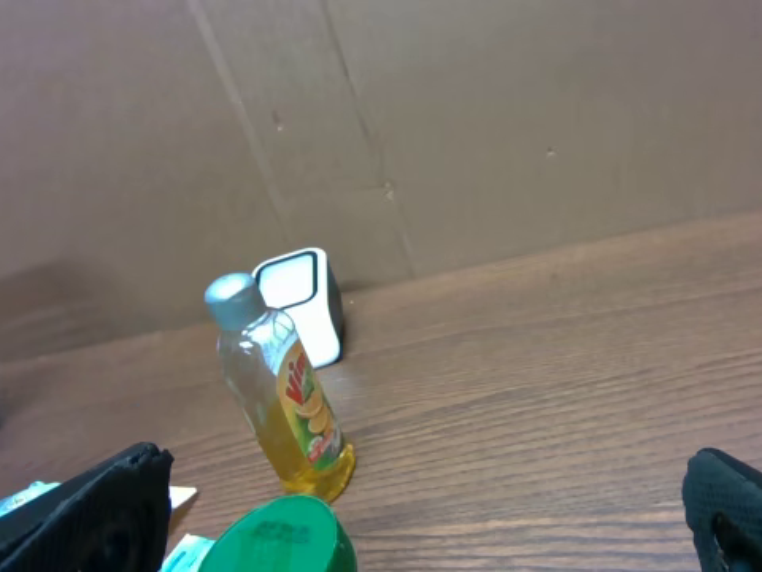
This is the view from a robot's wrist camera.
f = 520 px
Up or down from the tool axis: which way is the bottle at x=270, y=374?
Go down.
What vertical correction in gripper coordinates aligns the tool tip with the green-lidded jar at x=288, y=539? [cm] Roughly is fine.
Move 13 cm down.
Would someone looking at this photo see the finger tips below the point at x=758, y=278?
Yes.
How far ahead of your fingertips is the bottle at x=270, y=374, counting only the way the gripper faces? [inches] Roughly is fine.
It's 8 in.
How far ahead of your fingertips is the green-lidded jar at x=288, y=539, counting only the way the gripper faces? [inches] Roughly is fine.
It's 3 in.
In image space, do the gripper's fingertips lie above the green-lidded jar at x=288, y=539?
Yes.
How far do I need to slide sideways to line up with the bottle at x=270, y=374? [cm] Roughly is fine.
About 10 cm to the left, I think.
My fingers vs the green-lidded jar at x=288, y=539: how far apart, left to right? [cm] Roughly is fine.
Estimate: 7 cm to the left.
